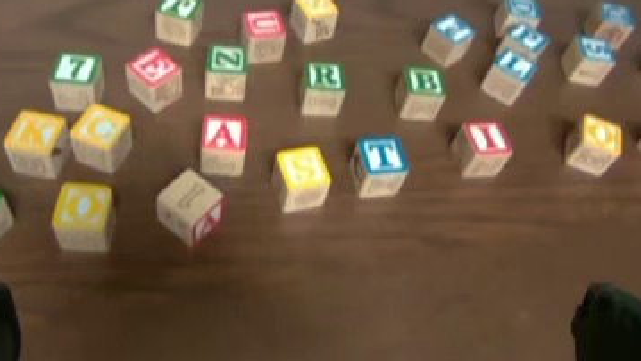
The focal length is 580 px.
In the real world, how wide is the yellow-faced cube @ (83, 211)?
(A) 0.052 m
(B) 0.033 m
B
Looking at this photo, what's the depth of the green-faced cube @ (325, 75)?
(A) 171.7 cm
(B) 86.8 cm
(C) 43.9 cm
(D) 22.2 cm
C
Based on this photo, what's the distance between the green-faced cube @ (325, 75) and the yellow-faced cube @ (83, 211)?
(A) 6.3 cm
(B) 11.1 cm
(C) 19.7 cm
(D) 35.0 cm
C
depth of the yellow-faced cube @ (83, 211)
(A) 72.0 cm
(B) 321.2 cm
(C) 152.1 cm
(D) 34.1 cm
D
